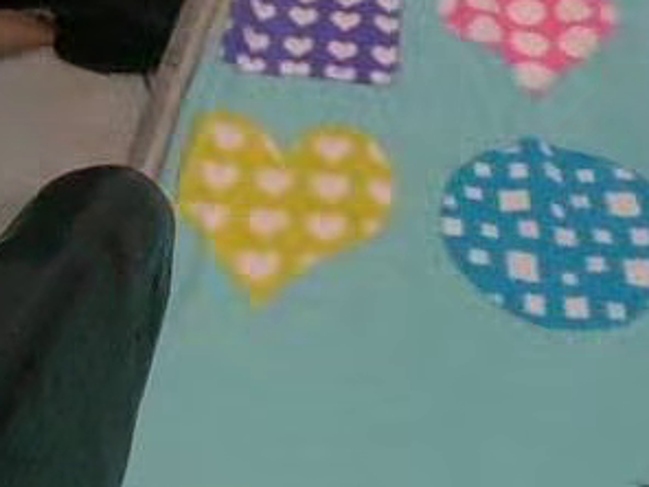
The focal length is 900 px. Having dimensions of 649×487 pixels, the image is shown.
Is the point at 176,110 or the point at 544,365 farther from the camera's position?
the point at 176,110

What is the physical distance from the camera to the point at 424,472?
37.8cm

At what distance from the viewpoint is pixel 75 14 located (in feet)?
3.631

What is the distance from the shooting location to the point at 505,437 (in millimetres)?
389

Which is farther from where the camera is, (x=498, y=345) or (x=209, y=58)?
(x=209, y=58)

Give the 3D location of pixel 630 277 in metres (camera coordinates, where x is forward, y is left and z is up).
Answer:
(0.448, -0.157, -0.017)

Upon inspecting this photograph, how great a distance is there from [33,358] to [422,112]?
18.53 inches

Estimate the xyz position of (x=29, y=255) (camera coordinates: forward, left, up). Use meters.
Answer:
(0.078, 0.025, -0.001)

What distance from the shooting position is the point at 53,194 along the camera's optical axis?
0.092 meters

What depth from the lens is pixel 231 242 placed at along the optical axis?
0.454m

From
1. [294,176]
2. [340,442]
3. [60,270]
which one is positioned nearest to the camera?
[60,270]

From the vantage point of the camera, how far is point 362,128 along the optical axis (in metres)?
0.513

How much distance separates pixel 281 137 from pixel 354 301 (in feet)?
0.390

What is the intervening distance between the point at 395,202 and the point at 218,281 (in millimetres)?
105

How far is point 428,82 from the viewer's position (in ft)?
1.776

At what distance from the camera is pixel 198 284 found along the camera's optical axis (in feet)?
1.427

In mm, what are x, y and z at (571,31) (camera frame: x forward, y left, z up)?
(580, -166, 143)

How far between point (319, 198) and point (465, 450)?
0.158 m

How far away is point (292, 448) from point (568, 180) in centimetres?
22.2

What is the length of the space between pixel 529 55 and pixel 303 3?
15.3 cm

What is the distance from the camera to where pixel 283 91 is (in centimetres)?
52.8

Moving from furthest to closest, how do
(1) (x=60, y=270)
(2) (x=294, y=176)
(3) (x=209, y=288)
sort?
1. (2) (x=294, y=176)
2. (3) (x=209, y=288)
3. (1) (x=60, y=270)

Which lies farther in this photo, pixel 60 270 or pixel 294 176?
pixel 294 176
